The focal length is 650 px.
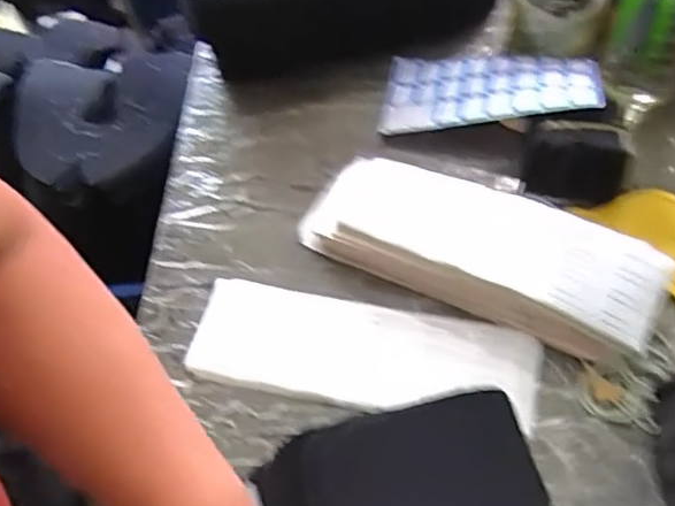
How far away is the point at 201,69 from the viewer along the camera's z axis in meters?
0.705

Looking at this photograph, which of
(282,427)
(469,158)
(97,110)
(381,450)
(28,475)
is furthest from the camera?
(97,110)

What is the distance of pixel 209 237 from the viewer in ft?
1.915

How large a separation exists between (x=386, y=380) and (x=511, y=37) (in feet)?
1.357

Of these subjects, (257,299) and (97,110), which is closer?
(257,299)

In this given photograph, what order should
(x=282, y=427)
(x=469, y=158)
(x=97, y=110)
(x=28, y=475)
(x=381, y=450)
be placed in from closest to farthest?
(x=381, y=450), (x=282, y=427), (x=28, y=475), (x=469, y=158), (x=97, y=110)

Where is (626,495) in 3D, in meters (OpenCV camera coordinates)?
(0.199, 0.167, 0.431)

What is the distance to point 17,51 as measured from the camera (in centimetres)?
87.1

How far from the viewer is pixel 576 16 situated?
24.86 inches

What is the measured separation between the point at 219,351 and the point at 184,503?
0.191 m

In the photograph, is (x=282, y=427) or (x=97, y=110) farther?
(x=97, y=110)

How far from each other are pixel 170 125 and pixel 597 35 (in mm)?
482

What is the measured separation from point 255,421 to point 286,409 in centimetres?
2.4

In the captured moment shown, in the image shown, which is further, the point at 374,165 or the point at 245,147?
the point at 245,147

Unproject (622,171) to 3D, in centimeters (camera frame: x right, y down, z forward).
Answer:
(23.7, -6.7, 53.1)

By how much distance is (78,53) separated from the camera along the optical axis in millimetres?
876

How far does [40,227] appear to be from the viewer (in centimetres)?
36.9

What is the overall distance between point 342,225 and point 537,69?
266 millimetres

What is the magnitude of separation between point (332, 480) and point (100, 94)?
58.9 cm

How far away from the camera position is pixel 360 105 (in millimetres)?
667

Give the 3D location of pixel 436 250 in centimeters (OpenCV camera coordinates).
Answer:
(7.9, -0.2, 51.7)

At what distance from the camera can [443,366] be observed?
0.498 meters

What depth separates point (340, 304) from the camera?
0.537 m
